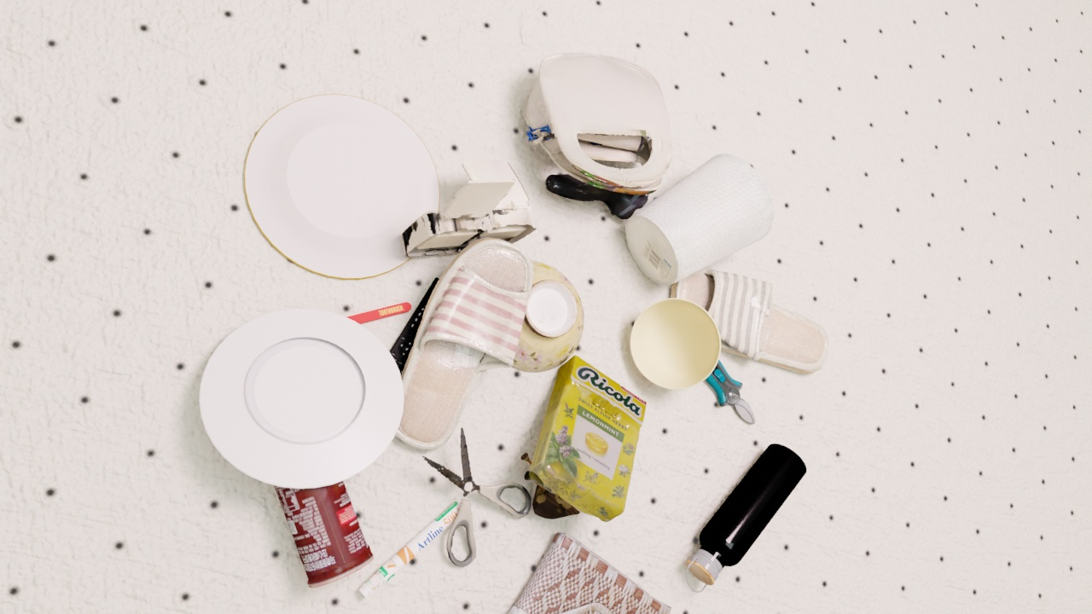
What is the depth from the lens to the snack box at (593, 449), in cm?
94.6
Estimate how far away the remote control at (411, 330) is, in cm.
93.6
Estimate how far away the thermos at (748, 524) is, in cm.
103.9
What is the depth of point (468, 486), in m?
0.902
